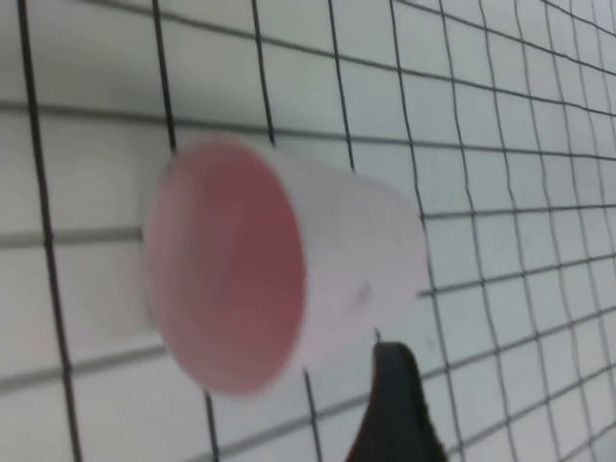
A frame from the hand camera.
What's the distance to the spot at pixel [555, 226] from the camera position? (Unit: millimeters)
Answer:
approximately 504 mm
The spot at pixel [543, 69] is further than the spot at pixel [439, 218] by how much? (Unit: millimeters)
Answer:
approximately 131 mm
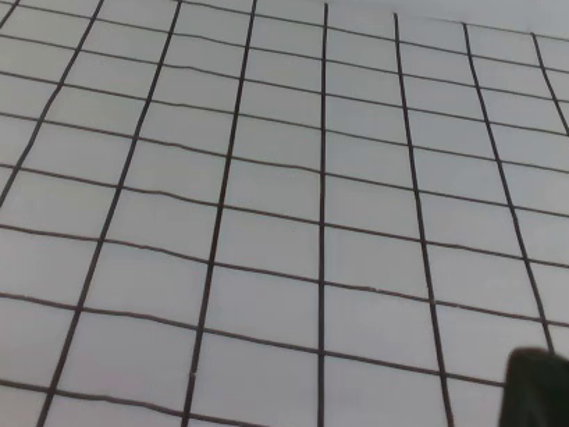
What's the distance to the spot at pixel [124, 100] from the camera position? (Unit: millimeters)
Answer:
approximately 436 mm
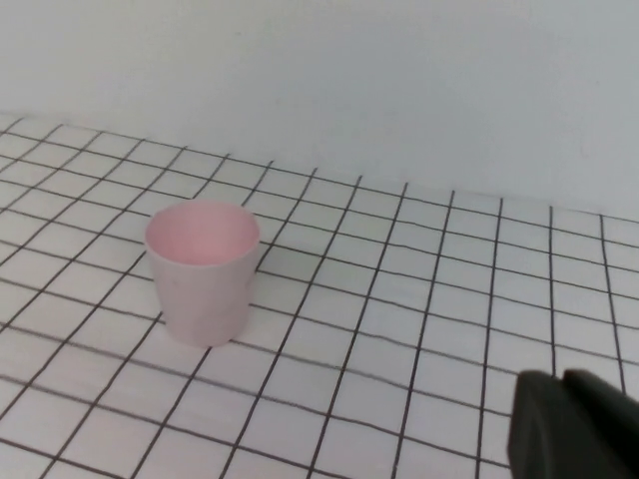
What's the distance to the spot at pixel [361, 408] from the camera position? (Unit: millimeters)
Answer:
approximately 397 mm
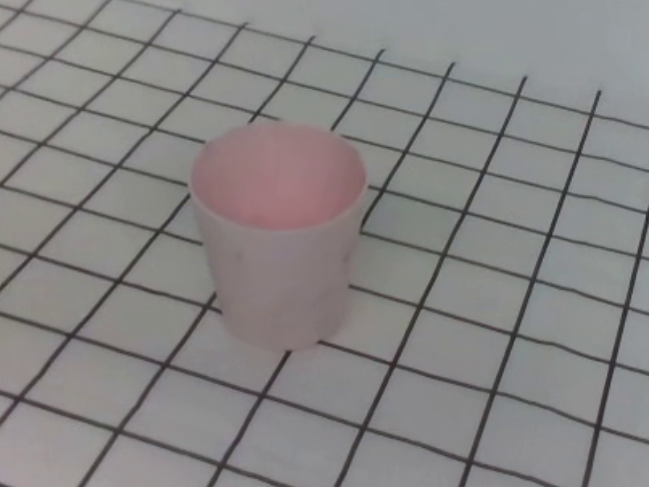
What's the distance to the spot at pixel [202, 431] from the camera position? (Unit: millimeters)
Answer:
approximately 417 mm
